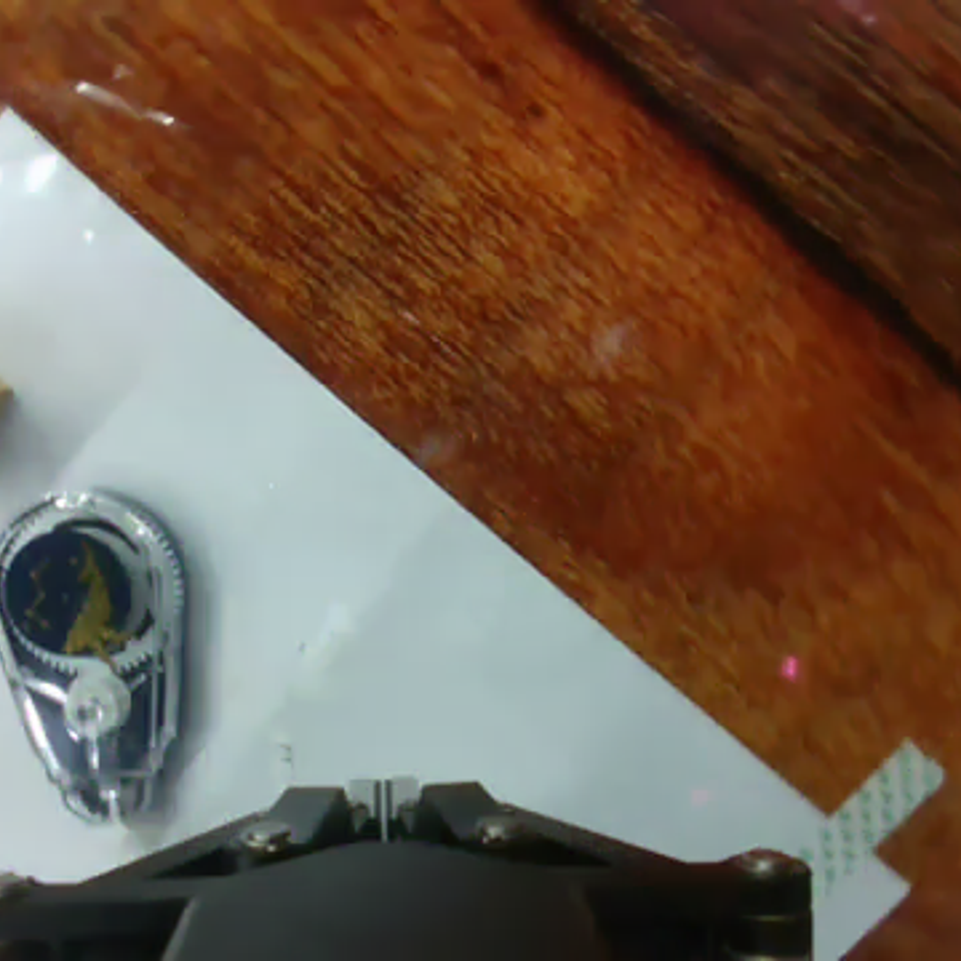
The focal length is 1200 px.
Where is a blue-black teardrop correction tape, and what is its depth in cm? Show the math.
Position in the image: (81, 569)
Endpoints: (82, 495), (82, 815)
Span in the image = 815 − 495 = 320 px
Real span ≈ 8.2 cm
Depth = focal length × real span ÷ span in the image = 1200 × 8.2 ÷ 320 = 30.8 cm
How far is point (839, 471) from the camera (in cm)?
30.5
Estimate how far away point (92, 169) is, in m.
0.308
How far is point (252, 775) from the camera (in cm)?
31.5
